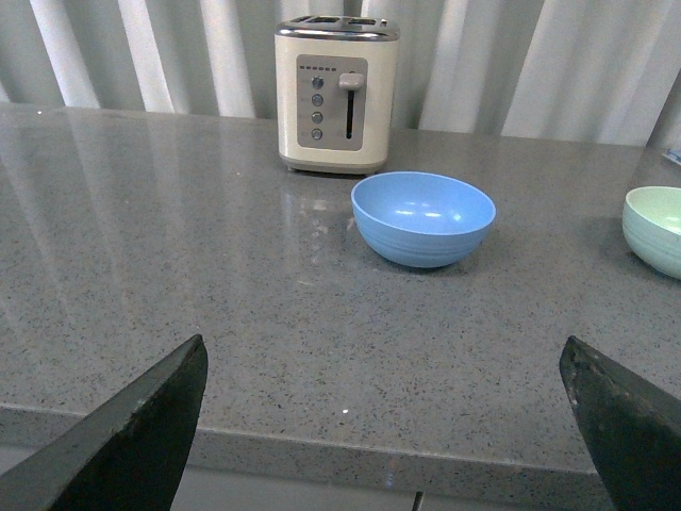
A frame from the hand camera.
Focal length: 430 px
[request] What's the camera's distance to the blue bowl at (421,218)?
(a) 218 mm (b) 456 mm
[reply] (b)
[request] How far sideways must you move the gripper to be aligned with the blue bowl?
(a) 79 mm to the right (b) 79 mm to the left
[reply] (a)
